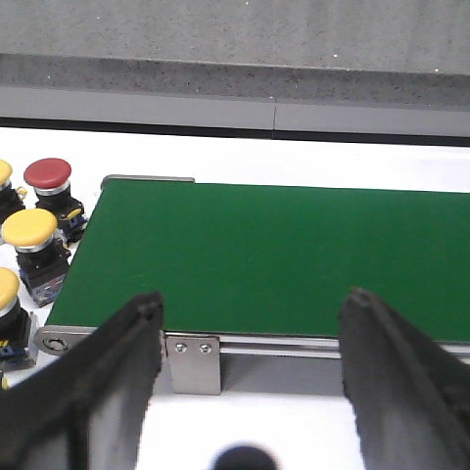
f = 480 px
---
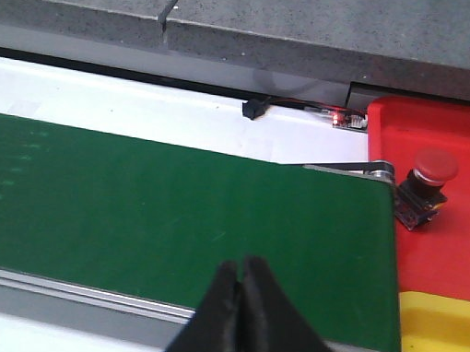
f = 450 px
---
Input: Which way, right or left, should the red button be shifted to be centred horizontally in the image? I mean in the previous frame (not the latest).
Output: Right.
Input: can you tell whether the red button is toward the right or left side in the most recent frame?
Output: Right.
